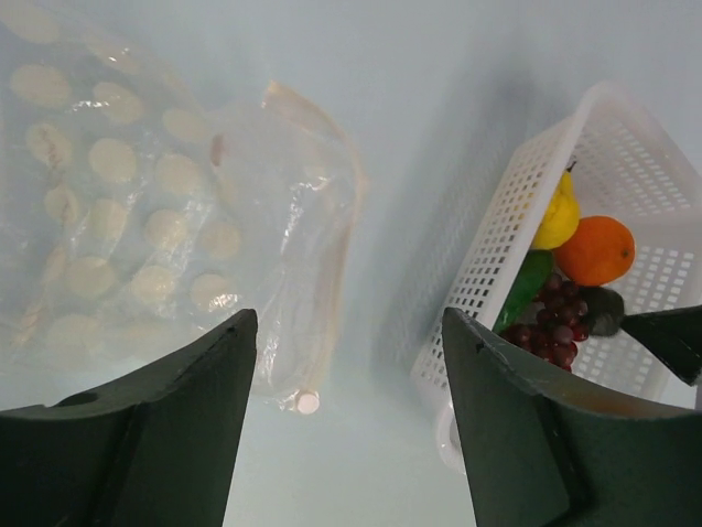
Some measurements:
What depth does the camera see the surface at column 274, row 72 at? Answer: The surface at column 274, row 72 appears at a camera distance of 32.9 centimetres.
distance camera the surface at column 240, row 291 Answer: The camera depth at the surface at column 240, row 291 is 33.6 centimetres.
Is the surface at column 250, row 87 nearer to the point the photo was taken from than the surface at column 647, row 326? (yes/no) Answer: Yes.
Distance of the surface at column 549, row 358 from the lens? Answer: From where the picture was taken, the surface at column 549, row 358 is about 42.0 centimetres away.
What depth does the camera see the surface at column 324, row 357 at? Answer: Looking through the camera, the surface at column 324, row 357 is about 38.0 centimetres away.
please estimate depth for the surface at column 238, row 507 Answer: The surface at column 238, row 507 is at a depth of 36.0 centimetres.
